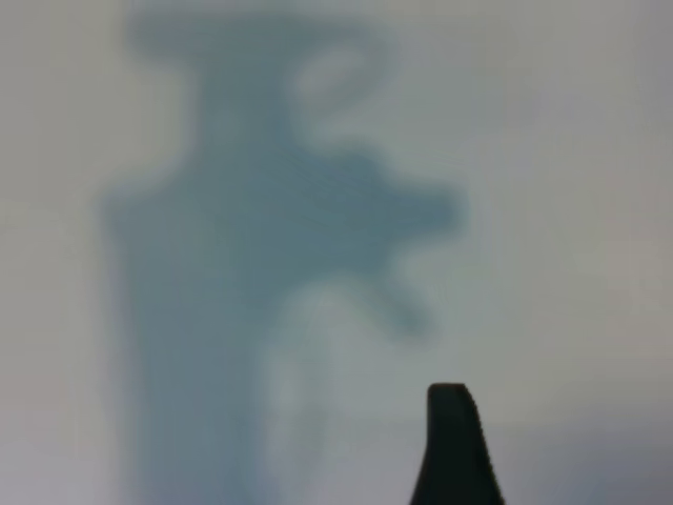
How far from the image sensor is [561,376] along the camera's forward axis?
0.288m

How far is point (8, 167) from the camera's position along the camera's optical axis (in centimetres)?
29.8

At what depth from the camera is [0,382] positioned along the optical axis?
29.0 centimetres

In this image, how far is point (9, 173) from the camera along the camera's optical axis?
29.8 cm

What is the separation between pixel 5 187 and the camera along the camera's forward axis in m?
0.298

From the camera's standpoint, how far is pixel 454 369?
0.287 m

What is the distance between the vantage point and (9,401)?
0.947ft

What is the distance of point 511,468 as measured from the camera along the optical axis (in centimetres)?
28.2

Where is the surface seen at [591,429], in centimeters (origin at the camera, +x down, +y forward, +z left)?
(10.0, 28.6, -12.9)

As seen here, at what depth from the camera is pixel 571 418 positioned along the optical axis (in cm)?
28.6
